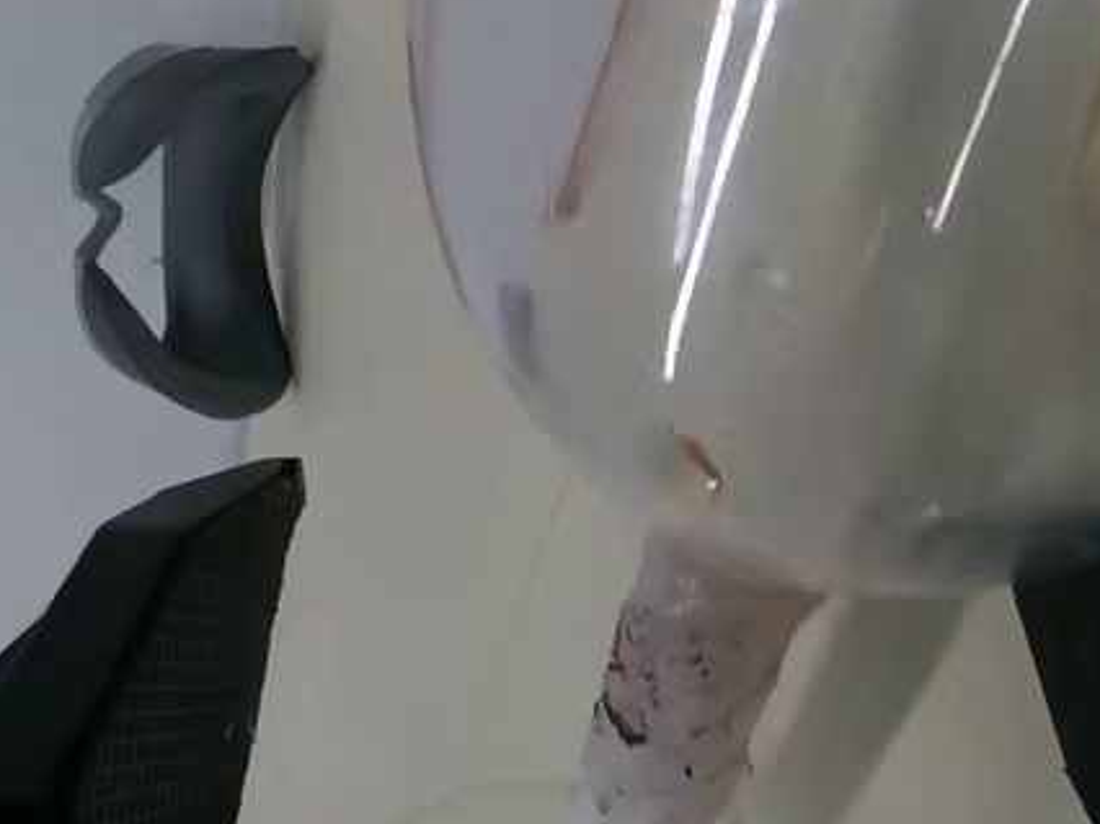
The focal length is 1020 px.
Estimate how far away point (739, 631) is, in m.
0.09
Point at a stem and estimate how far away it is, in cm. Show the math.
Position in the image: (670, 727)
Endpoints: (582, 764), (715, 819)
Apparent size = sqrt((715 - 582)**2 + (819 - 764)**2) = 144 px
Actual size ~ 1.5 cm
Depth = focal length * actual size / apparent size = 1020 * 1.5 / 144 = 10.6 cm
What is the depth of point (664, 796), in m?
0.10
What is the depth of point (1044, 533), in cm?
7.1
